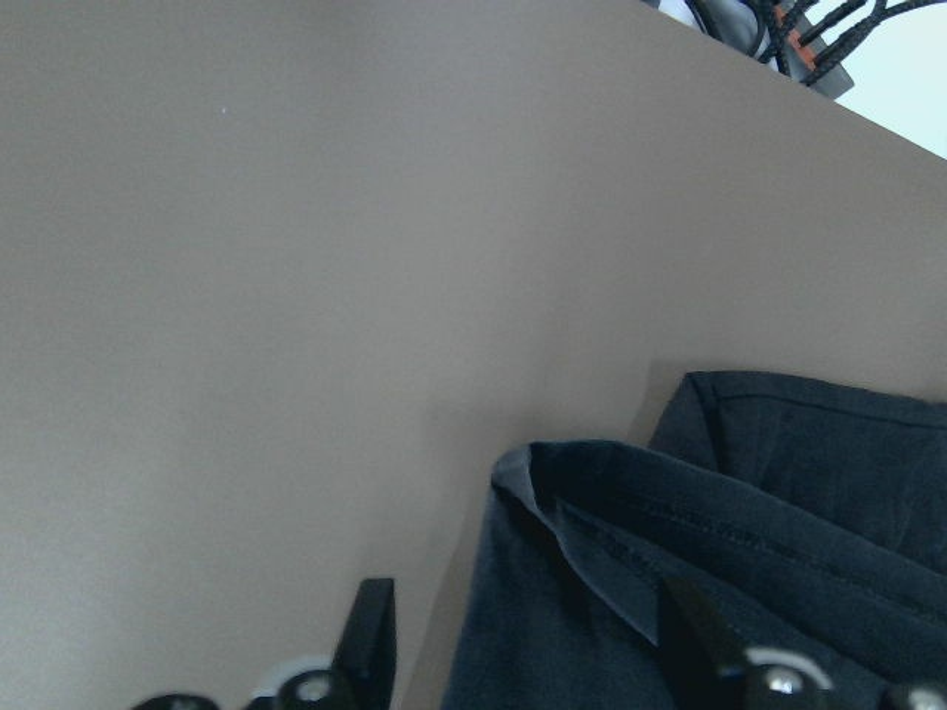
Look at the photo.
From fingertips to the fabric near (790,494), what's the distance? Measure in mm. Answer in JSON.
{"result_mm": 162}
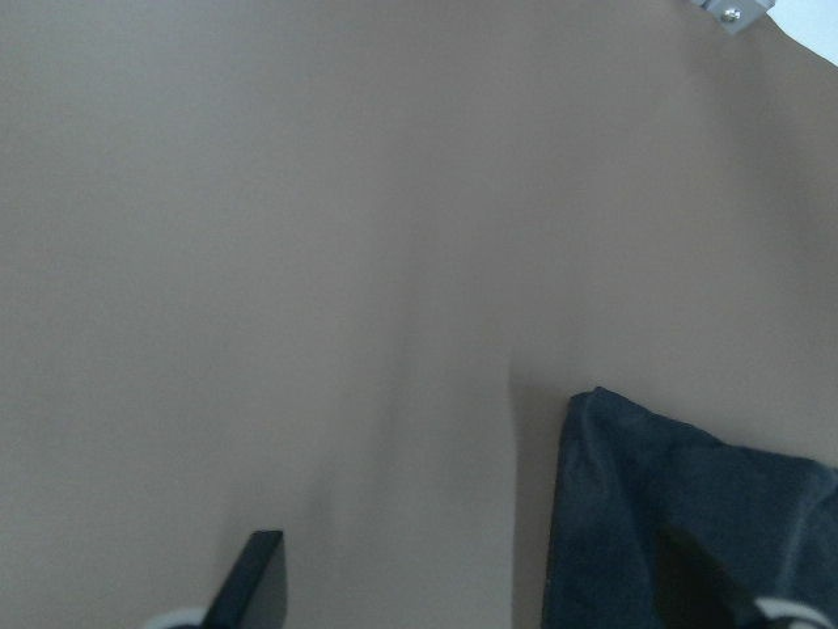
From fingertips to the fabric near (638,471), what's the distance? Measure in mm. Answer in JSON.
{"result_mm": 111}
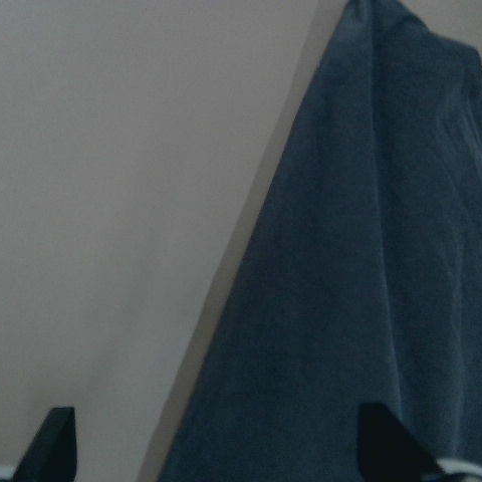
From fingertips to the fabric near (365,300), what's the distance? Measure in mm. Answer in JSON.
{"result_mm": 153}
